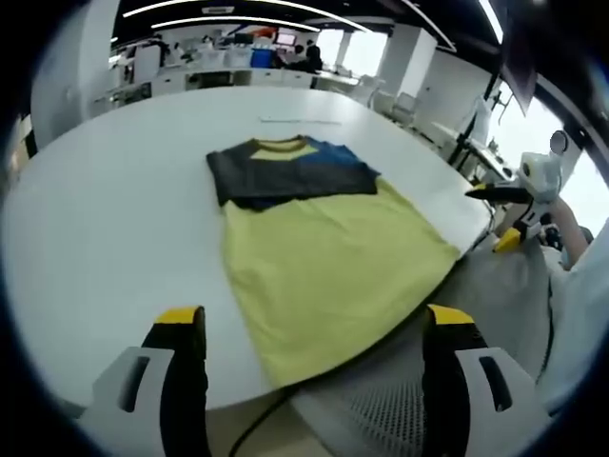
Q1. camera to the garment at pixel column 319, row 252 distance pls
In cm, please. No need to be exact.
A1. 26 cm

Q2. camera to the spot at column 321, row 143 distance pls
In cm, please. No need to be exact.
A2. 48 cm

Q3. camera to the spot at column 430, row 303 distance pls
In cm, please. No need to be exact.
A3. 24 cm

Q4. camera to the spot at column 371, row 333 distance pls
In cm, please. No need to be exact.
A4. 19 cm

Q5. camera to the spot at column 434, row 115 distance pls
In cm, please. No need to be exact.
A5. 367 cm

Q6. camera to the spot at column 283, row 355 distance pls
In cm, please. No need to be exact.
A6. 16 cm

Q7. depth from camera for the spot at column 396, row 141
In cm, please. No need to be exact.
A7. 68 cm

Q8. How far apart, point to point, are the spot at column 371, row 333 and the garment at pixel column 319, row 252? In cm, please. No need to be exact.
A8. 12 cm

